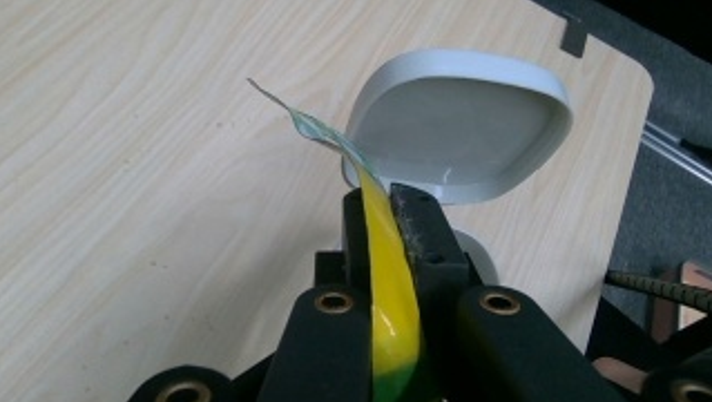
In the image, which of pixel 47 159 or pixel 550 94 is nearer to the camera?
pixel 550 94

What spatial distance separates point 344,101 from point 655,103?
1.281 meters

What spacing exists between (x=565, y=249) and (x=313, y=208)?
180mm

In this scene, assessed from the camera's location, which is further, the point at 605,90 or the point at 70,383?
the point at 605,90

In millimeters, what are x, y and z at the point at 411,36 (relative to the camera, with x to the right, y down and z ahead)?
(45, -134, 395)

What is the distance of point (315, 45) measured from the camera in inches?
14.48

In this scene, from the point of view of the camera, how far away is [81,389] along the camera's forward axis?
0.239m

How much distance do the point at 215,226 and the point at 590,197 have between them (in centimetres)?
27.3

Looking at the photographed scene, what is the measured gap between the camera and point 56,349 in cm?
24.4

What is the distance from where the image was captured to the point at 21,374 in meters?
0.236

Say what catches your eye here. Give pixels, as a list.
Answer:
- yellow film (389, 300)

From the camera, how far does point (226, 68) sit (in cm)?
34.1

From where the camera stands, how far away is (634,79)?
43.5 centimetres

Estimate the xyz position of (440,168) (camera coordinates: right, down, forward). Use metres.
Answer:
(0.035, -0.013, 0.200)

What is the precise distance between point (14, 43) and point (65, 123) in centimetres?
7.3

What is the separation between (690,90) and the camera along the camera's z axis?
1.377m

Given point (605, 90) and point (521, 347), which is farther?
point (605, 90)

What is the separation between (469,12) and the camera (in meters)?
0.423
